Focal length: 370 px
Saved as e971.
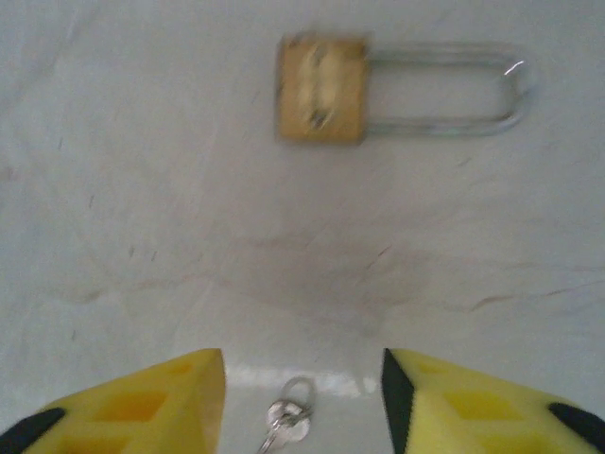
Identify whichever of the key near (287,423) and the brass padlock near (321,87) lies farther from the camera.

The key.

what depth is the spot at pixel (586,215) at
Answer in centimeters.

11.2 centimetres.

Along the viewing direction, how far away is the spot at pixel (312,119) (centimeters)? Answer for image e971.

10.7 centimetres.

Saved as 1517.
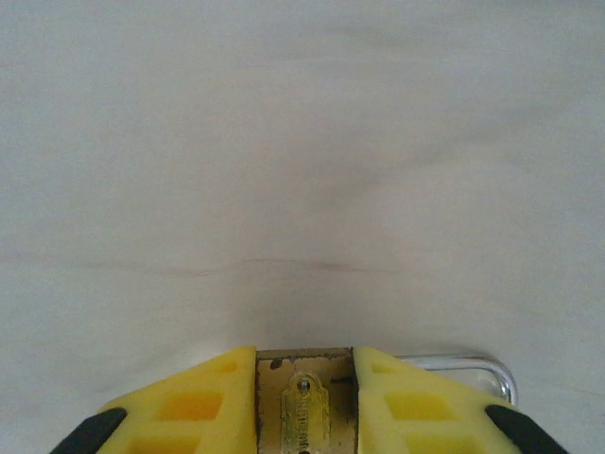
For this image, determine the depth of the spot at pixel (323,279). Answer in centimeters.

10.7 centimetres.

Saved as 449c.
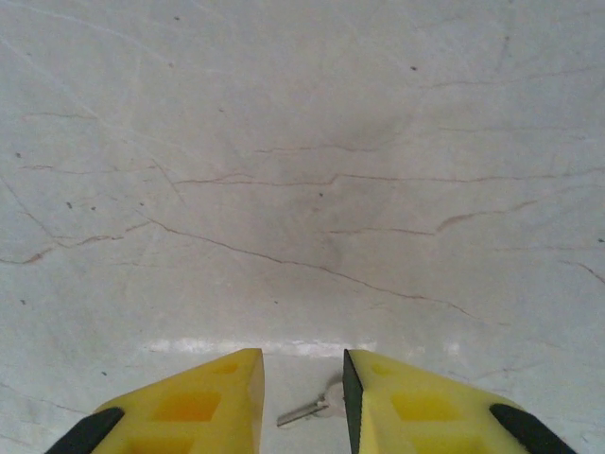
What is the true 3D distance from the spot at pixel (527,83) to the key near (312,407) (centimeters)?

12.0 centimetres.

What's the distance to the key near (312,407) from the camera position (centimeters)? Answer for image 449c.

12.9 centimetres.

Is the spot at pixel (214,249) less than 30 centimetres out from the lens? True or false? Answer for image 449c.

True.

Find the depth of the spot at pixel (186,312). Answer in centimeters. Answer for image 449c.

12.7 centimetres.

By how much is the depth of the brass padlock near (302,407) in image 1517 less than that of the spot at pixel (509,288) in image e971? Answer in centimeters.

3.8 centimetres.

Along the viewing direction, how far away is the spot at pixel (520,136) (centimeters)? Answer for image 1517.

9.8 centimetres.

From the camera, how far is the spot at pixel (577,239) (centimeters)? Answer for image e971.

11.3 centimetres.

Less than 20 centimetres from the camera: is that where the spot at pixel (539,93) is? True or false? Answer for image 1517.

True.

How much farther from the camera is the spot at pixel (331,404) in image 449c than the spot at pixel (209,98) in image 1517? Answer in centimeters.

2.7 centimetres.

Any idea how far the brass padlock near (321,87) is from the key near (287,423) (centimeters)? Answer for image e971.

11.4 centimetres.

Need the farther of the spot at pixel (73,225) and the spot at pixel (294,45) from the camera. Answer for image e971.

The spot at pixel (73,225).

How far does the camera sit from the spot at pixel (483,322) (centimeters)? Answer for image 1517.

10.6 centimetres.

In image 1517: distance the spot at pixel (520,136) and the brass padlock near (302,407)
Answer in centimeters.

8.7 centimetres.

